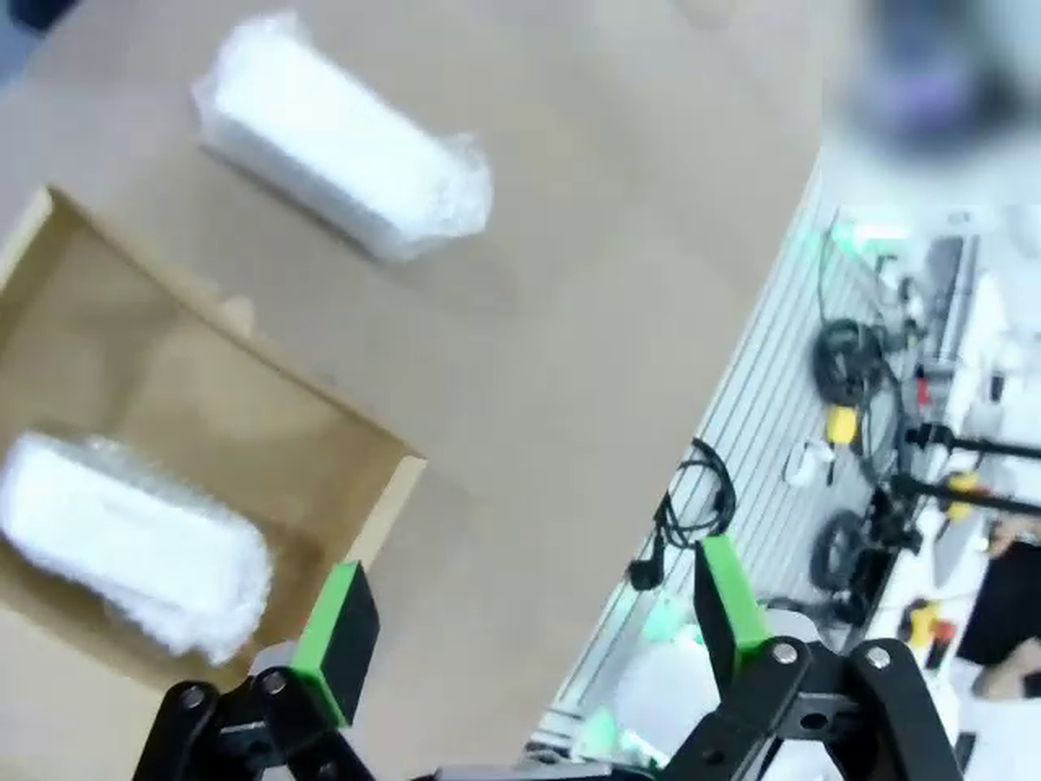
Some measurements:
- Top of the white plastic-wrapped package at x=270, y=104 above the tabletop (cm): 8.2
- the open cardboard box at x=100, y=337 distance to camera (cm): 28.0
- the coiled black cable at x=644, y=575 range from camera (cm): 64.4
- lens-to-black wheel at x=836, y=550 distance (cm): 86.8
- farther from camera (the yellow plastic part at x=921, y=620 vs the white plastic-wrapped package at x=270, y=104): yellow plastic part
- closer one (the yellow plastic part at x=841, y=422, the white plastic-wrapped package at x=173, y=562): white plastic-wrapped package
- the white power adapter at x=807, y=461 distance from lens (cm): 77.2
